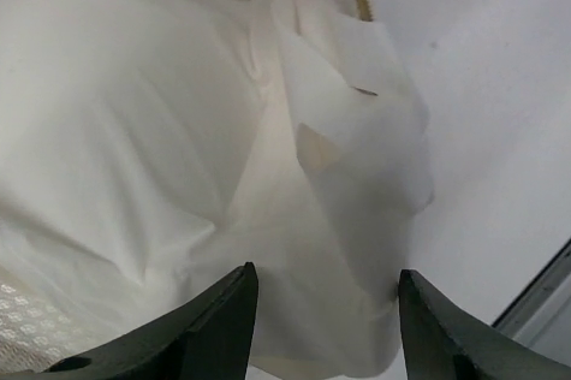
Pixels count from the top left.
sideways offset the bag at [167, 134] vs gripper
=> 2.6 in left
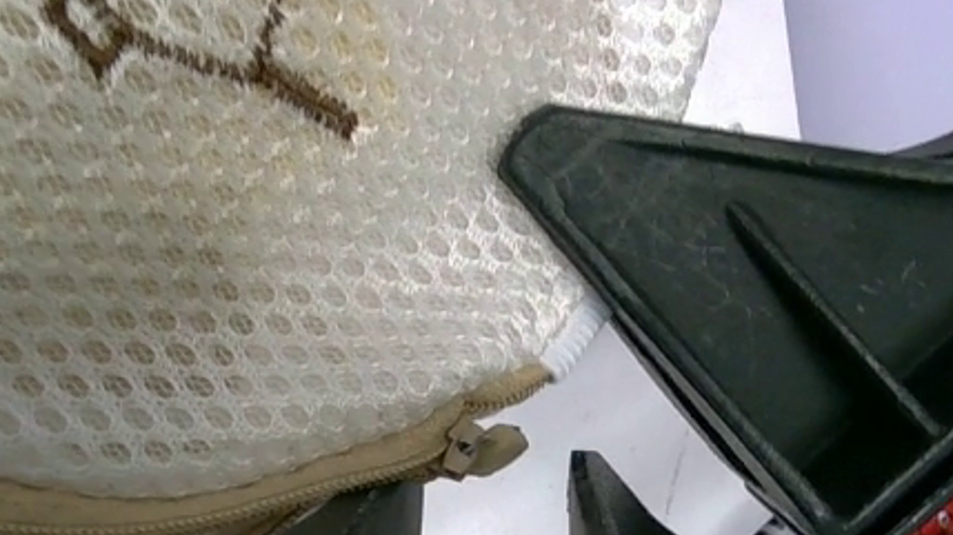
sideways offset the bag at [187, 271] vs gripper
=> 1.3 in left
